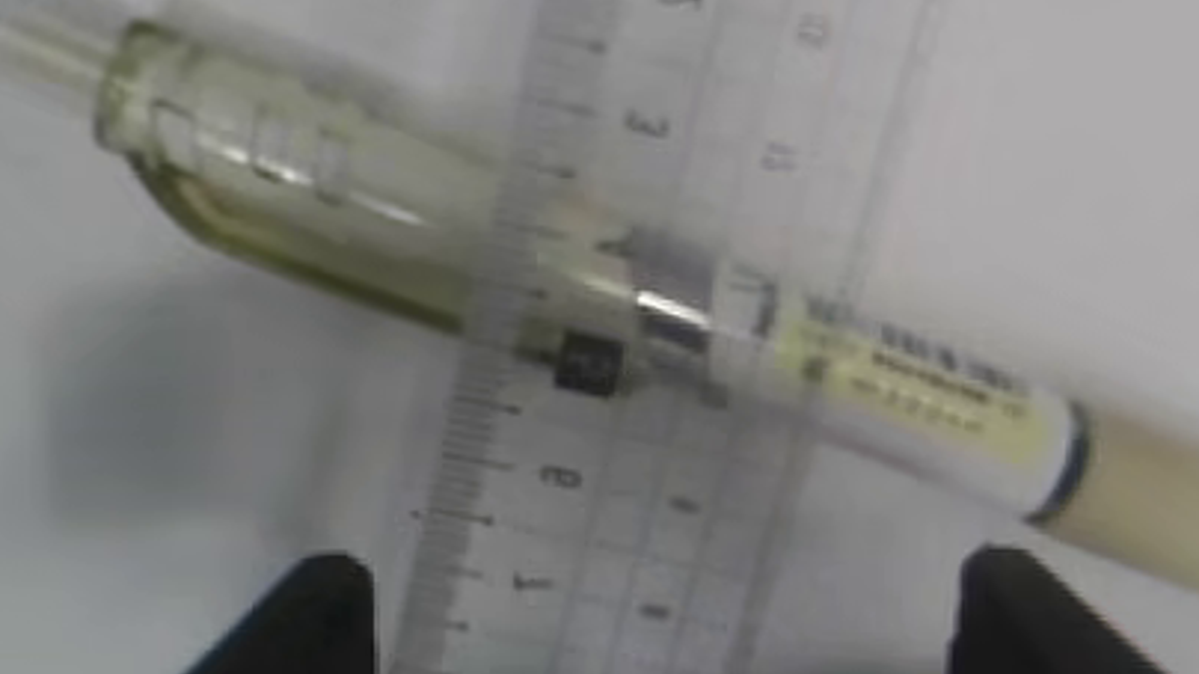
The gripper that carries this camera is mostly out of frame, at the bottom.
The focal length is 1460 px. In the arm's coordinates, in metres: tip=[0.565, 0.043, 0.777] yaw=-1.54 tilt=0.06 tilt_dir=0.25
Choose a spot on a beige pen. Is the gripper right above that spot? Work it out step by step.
Beige pen: at (265, 158)
Going straight down, the gripper lands at: (662, 592)
Offset right in the picture ≈ -0.033 m
Offset up in the picture ≈ 0.039 m
Picture right, in the arm's axes = (cos(yaw), sin(yaw)) = (cos(-1.54), sin(-1.54)) = (0.031, -1.000)
Picture up, in the arm's axes = (-sin(yaw), cos(yaw)) = (1.000, 0.031)
Move = offset right · picture right + offset up · picture up = -0.033 · (0.031, -1.000) + 0.039 · (1.000, 0.031) = (0.038, 0.034) m
New position = tip + move = (0.565, 0.043) + (0.038, 0.034) = (0.603, 0.077) m
Distance to move = √(0.038² + 0.034²) = 0.051 m
Lined up (within 0.02 m)? 0.051 ≥ 0.02, so no
